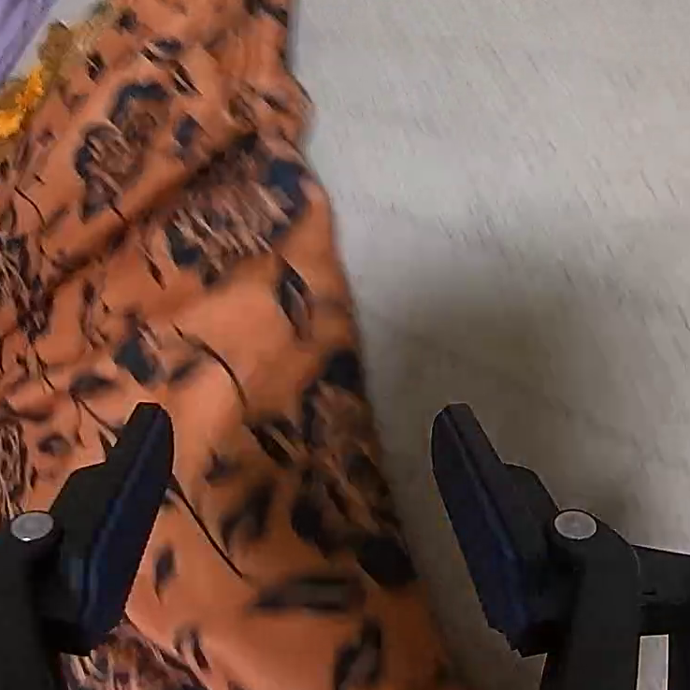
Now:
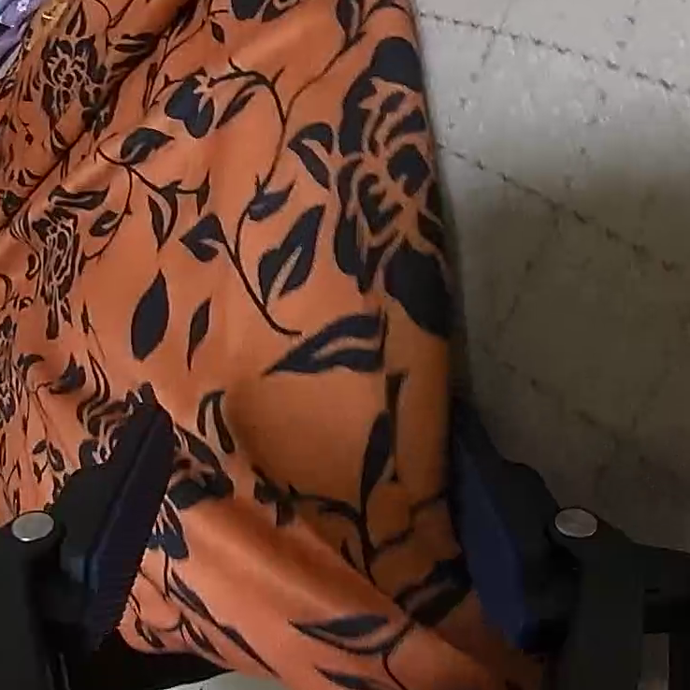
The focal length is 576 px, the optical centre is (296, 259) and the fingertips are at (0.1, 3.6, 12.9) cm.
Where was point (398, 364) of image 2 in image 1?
[366, 613]
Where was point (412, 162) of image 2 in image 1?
[363, 466]
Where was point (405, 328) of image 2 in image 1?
[369, 587]
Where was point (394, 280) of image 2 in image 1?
[355, 552]
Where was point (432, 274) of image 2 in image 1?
[390, 547]
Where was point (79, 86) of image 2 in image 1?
[12, 286]
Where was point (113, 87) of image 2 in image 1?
[47, 294]
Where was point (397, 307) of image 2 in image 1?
[361, 573]
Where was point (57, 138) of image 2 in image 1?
out of view
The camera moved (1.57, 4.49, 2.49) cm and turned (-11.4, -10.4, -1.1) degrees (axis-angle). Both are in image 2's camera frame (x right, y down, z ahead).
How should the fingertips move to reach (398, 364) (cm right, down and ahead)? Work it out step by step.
In image 1: (366, 613)
Lens distortion: too large to triangulate
Depth: about 11.6 cm
Right of the camera = (x - centre x) * depth / focal length = (398 - 296) * 11.6 / 576 = 2.1 cm
Down from the camera = (y - centre y) * depth / focal length = (364 - 259) * 11.6 / 576 = 2.1 cm
From the fingertips = (right, down, depth) - fingertips = (2.1, 2.1, 11.6) - (0.1, 3.6, 12.9) = (2.0, -1.5, -1.3) cm
Between the fingers? maybe
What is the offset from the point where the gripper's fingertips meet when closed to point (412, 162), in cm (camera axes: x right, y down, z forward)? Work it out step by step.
In image 1: (363, 466)
Lens distortion: too large to triangulate
Depth: about 13.0 cm
Right of the camera = (x - centre x) * depth / focal length = (412 - 296) * 13.0 / 576 = 2.6 cm
Down from the camera = (y - centre y) * depth / focal length = (162 - 259) * 13.0 / 576 = -2.2 cm
From the fingertips = (right, down, depth) - fingertips = (2.6, -2.2, 13.0) - (0.1, 3.6, 12.9) = (2.5, -5.8, 0.1) cm
Between the fingers? no
